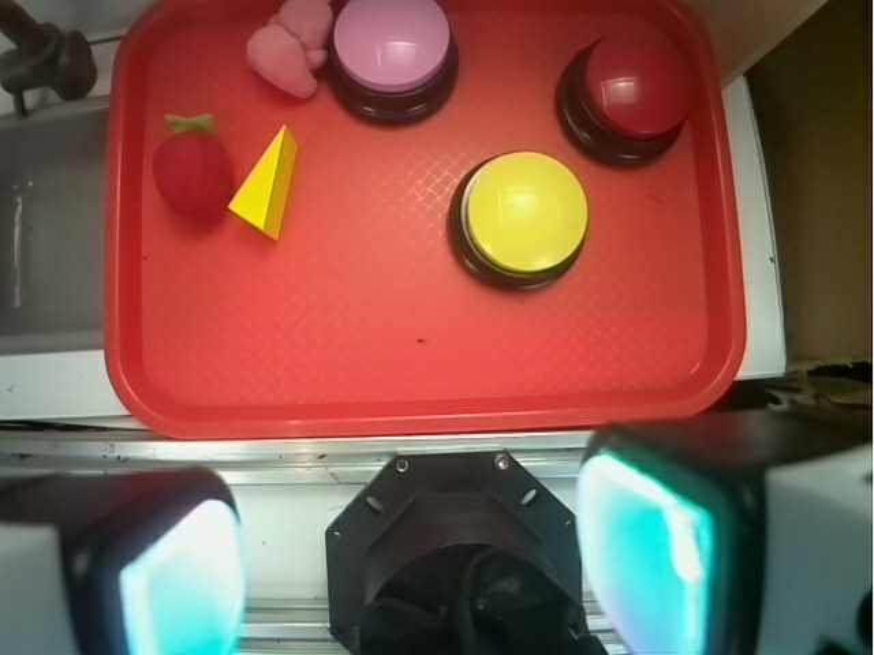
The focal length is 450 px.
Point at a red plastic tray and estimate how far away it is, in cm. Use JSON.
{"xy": [411, 370], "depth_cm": 29.1}
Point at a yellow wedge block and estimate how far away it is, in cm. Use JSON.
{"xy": [268, 184], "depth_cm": 26.1}
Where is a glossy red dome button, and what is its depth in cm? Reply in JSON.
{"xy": [634, 83], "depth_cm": 26.8}
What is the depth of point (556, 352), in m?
0.293
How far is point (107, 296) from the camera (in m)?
0.278
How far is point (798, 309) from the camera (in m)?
0.297
